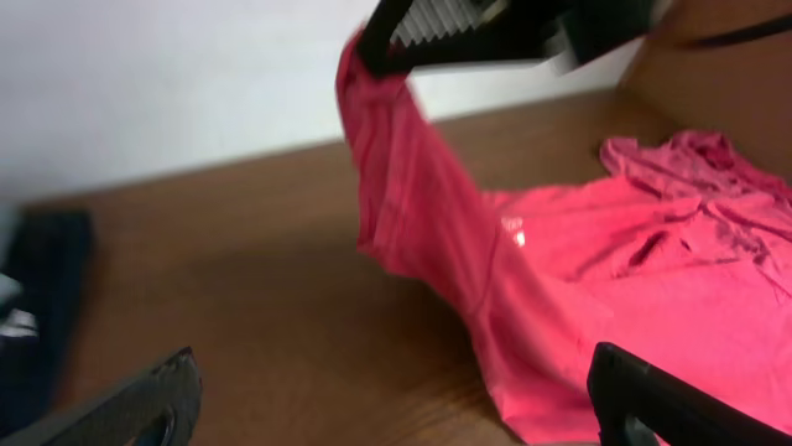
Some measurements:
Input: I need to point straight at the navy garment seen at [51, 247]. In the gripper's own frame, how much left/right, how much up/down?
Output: left 31.4 cm / down 10.6 cm
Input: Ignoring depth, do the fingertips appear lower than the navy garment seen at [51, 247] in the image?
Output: yes
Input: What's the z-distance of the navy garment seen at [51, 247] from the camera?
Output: approx. 36.2 cm
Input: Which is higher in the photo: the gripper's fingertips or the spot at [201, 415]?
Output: the gripper's fingertips
